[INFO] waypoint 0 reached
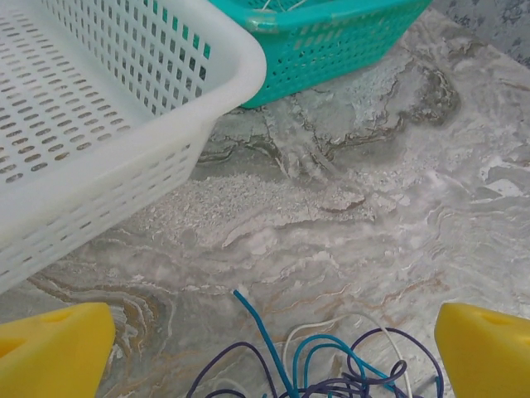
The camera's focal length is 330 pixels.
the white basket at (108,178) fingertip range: 0.076 metres.
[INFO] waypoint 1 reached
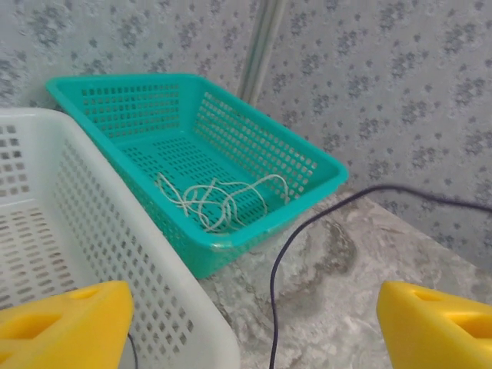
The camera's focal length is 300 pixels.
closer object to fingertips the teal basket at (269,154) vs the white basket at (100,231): The white basket.
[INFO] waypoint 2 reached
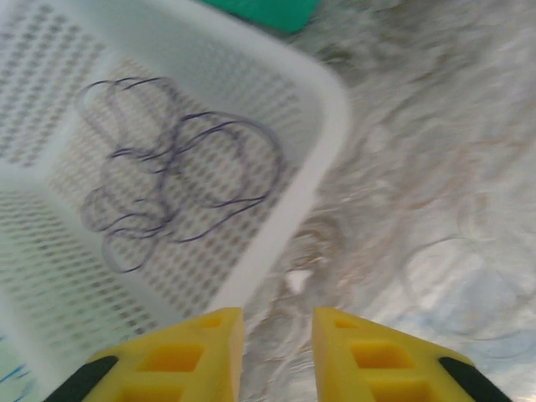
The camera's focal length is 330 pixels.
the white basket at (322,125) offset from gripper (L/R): Right by 0.025 metres.
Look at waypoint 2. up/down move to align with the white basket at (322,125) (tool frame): Up by 0.032 metres.
